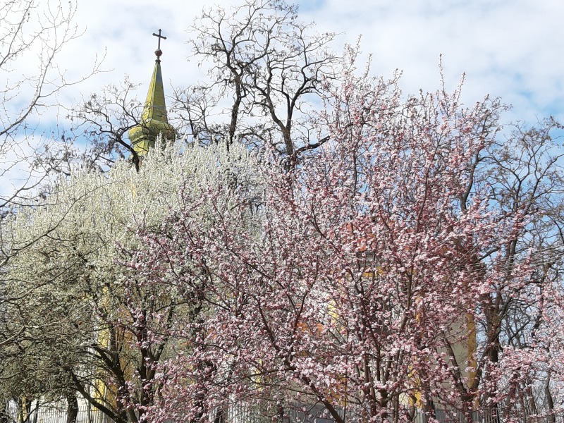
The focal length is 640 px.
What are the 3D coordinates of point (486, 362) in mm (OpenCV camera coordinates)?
(3331, 2448, 10398)

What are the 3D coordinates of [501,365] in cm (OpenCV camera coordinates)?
(411, 288, 1197)

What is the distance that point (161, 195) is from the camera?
15.0 meters

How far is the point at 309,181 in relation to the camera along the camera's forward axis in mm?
9180

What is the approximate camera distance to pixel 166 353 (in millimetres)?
14797

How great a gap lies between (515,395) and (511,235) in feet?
14.5

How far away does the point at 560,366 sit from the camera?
14.1 m

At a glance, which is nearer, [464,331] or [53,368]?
[464,331]

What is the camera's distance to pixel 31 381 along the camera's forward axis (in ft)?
46.9

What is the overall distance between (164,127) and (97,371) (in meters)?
11.6

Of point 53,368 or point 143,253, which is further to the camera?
point 53,368

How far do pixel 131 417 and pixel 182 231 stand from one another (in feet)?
17.4

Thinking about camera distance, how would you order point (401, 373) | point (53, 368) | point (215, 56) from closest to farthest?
point (401, 373), point (53, 368), point (215, 56)

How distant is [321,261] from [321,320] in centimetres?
76

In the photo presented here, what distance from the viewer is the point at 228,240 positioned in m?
8.74

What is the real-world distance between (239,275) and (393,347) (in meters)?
2.78

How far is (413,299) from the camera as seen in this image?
7.62 metres

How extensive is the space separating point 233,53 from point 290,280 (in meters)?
16.1

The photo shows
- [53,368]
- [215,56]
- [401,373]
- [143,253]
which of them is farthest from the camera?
[215,56]

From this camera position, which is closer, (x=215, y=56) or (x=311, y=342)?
(x=311, y=342)

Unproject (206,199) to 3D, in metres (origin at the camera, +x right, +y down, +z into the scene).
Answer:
(-1.71, -0.28, 14.55)

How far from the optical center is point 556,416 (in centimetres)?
1644

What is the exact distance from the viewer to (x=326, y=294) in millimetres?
8297
